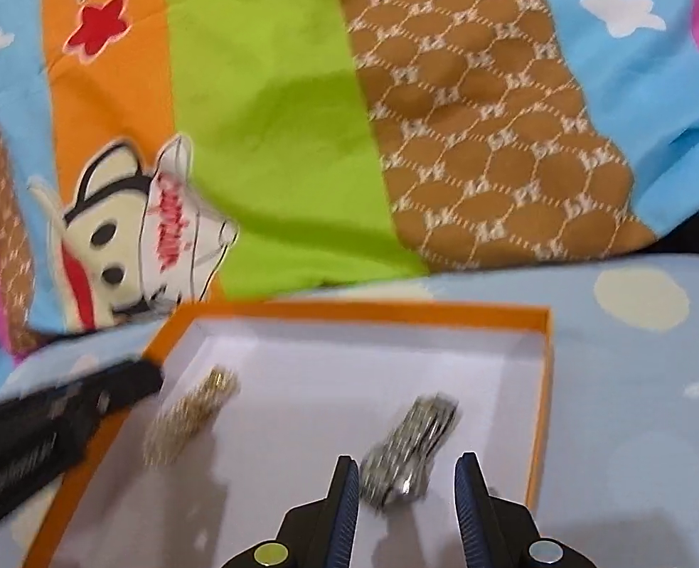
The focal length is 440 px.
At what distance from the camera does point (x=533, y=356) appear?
18.0cm from the camera.
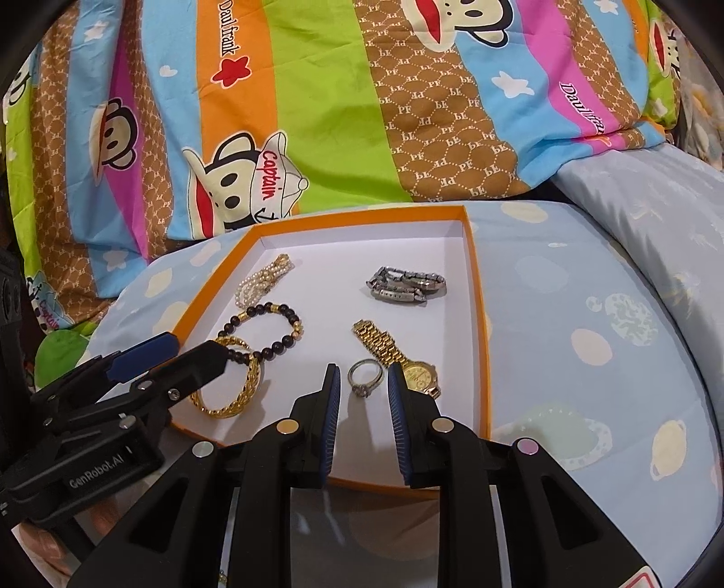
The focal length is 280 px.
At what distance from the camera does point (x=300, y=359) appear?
17.6cm from the camera.
